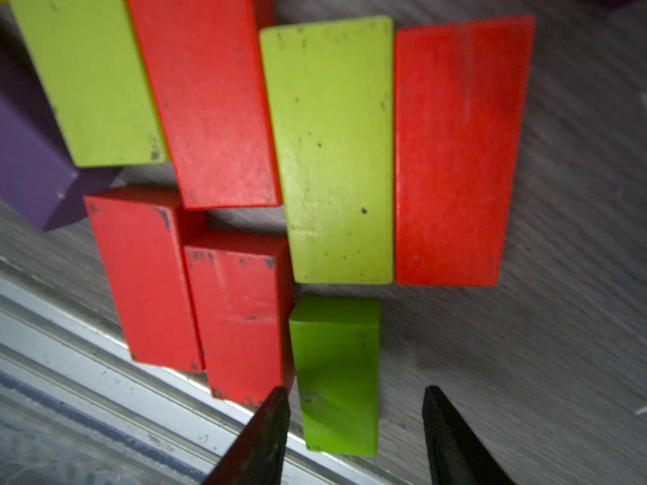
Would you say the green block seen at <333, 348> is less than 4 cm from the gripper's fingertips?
yes
